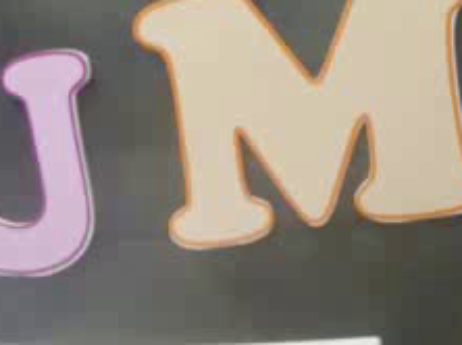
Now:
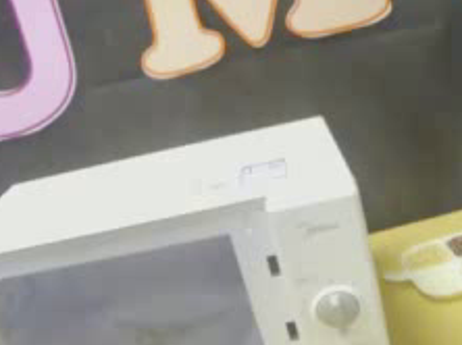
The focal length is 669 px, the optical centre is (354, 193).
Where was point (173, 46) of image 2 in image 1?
[209, 212]
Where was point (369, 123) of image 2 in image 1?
[442, 333]
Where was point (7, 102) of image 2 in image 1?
[16, 236]
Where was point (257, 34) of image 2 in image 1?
[316, 210]
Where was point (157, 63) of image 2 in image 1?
[187, 230]
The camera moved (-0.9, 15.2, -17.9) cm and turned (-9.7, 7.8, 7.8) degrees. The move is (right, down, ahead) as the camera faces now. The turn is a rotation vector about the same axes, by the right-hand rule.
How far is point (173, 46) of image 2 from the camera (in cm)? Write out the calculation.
In image 1: (209, 212)
Lens distortion: too large to triangulate
Depth by eye ≈ 86.6 cm
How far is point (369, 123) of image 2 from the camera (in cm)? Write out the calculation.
In image 1: (442, 333)
Lens distortion: too large to triangulate
Depth by eye ≈ 95.9 cm
